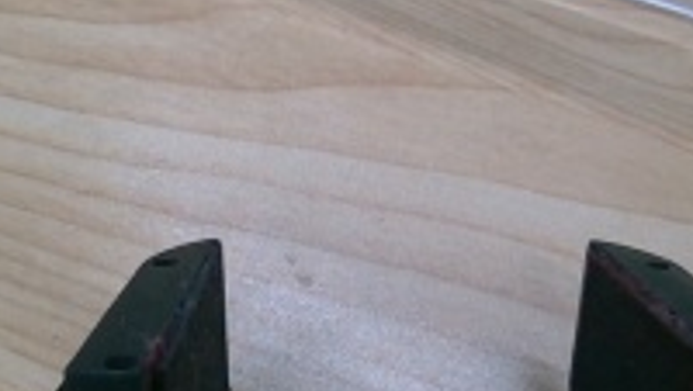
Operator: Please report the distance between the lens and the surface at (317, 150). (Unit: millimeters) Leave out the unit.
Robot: 136
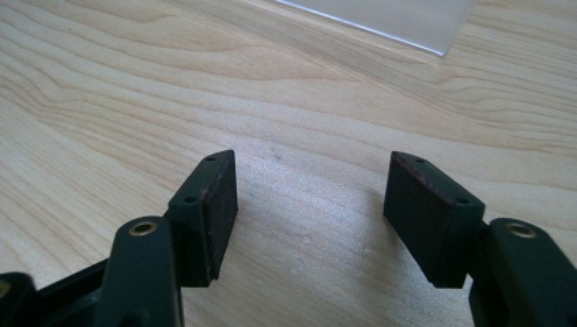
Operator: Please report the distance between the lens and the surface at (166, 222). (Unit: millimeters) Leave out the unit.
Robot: 62
